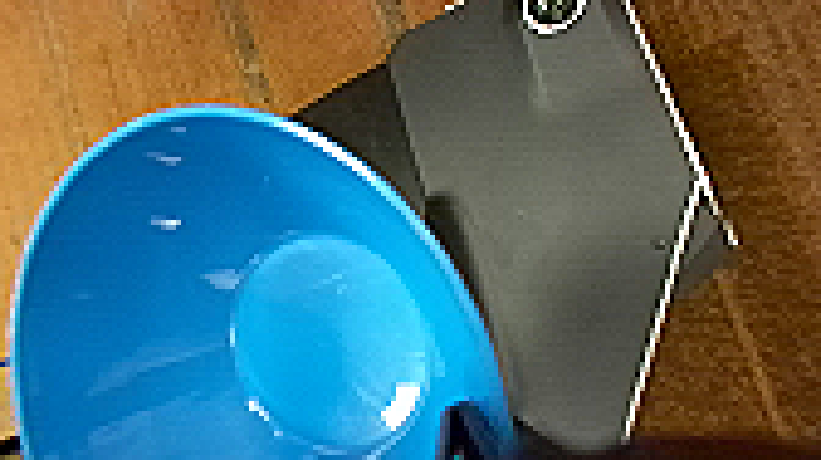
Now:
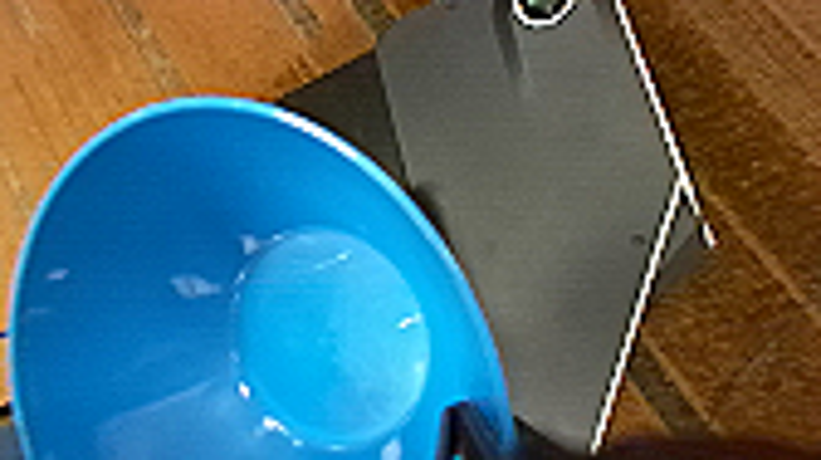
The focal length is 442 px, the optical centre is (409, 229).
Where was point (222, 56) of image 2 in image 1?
out of view
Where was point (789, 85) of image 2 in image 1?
out of view
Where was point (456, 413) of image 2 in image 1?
on the gripper
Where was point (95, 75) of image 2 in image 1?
out of view
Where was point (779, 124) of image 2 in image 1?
out of view
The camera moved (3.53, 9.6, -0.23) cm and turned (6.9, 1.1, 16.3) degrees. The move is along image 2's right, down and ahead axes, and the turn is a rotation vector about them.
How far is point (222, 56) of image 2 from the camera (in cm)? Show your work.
In image 1: out of view, so can't triangulate
Depth ≈ 88.9 cm
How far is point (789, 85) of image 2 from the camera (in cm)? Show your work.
In image 1: out of view, so can't triangulate
Depth ≈ 56.7 cm
